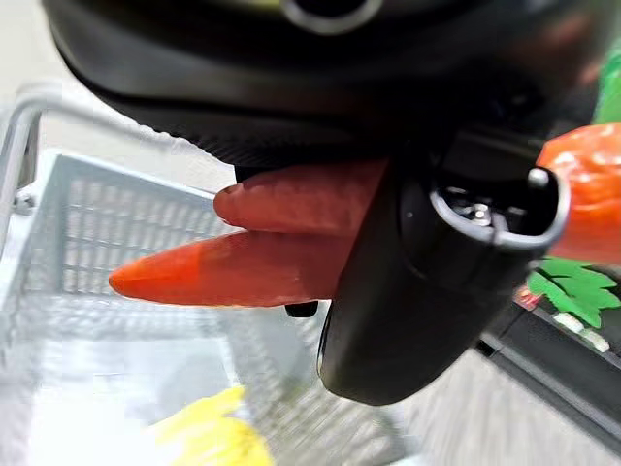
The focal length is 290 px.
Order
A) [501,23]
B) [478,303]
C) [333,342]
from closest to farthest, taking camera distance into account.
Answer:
1. [501,23]
2. [478,303]
3. [333,342]

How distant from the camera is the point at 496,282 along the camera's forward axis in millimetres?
62

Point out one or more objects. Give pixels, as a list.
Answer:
- yellow vegetable (219,436)

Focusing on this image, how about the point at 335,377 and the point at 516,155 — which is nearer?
the point at 516,155

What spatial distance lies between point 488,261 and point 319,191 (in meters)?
0.05

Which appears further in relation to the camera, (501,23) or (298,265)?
(298,265)

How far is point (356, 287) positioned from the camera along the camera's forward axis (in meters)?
0.08

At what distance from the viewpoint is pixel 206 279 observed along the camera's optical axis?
10.2 centimetres

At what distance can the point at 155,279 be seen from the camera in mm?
103

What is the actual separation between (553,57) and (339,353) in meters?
0.08

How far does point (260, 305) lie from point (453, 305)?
0.227 feet

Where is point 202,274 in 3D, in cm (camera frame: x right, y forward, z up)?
(-4.2, 10.1, -1.0)

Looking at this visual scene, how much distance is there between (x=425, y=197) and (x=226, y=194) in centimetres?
7.0

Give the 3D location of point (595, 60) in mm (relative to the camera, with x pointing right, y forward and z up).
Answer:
(46, 50, 31)

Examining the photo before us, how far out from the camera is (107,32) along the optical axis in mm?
45

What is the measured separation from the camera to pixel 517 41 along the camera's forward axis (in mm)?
46

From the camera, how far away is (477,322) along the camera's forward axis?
0.07 m

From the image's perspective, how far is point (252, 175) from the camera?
0.10 metres
